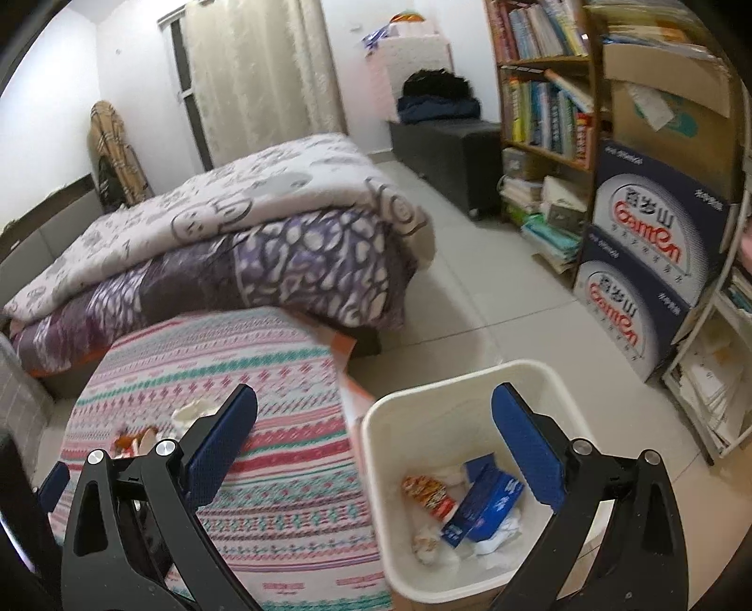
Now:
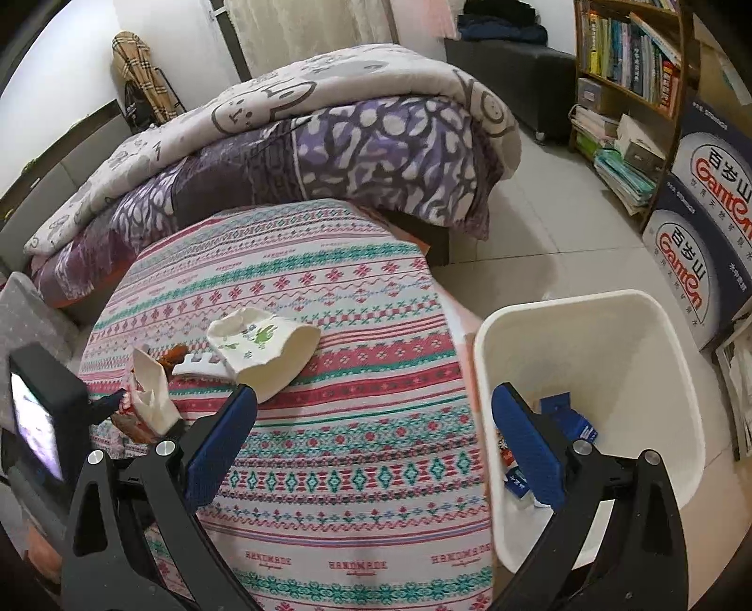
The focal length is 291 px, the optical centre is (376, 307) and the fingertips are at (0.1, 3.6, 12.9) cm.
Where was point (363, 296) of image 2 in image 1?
[284, 392]
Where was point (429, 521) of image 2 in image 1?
[331, 553]
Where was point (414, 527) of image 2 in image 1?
[320, 557]
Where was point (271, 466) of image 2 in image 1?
[220, 515]
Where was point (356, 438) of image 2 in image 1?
[276, 493]
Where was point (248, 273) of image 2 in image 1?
[202, 372]
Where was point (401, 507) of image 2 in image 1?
[310, 542]
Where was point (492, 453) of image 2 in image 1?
[377, 503]
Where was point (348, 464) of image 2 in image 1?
[272, 511]
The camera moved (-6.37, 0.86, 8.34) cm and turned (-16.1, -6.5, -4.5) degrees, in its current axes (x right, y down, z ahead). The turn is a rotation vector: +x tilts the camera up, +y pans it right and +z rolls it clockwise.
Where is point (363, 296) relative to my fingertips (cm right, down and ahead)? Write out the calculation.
Same point in image 1: (284, 392)
Lens distortion: too large to triangulate
Depth ≈ 26.9 cm
Right of the camera = (x - centre x) * depth / focal length = (363 - 376) * 26.9 / 291 = -1.2 cm
Down from the camera = (y - centre y) * depth / focal length = (296 - 307) * 26.9 / 291 = -1.0 cm
From the fingertips = (right, down, depth) - fingertips = (-1.2, -1.0, 26.9) - (0.1, 3.6, 12.9) = (-1.3, -4.6, 14.0) cm
If I closed now, would that point be between the fingertips? no
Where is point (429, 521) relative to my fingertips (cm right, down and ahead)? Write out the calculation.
Same point in image 1: (331, 553)
Lens distortion: too large to triangulate
Depth ≈ 15.0 cm
Right of the camera ≈ 3.5 cm
Down from the camera ≈ 14.0 cm
From the fingertips = (right, down, depth) - fingertips = (3.5, 14.0, 15.0) - (0.1, 3.6, 12.9) = (3.4, 10.4, 2.1) cm
If I closed now, would that point be between the fingertips? no
